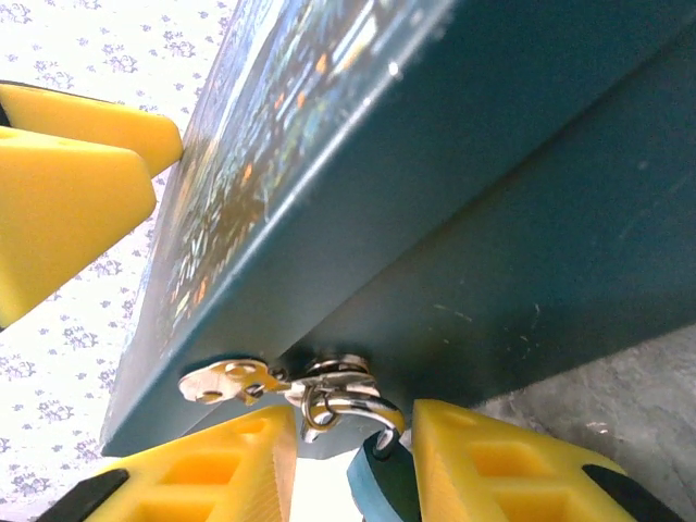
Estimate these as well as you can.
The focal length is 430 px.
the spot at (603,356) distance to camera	8.2 cm
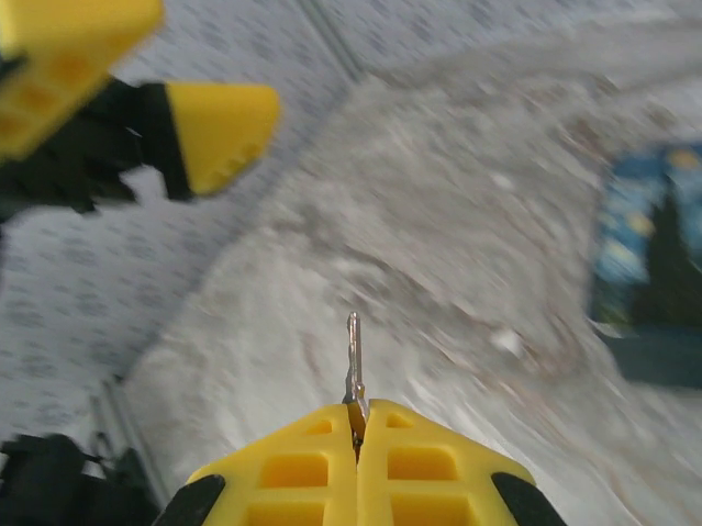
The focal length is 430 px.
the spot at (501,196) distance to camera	42.0 cm
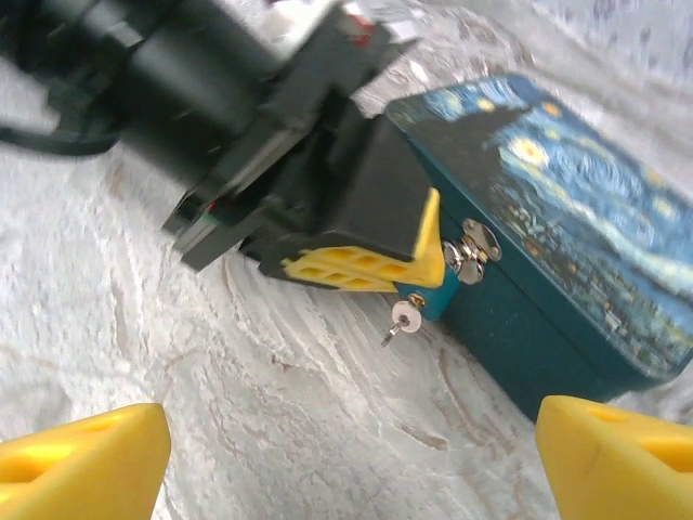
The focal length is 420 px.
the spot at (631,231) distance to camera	20.7 cm
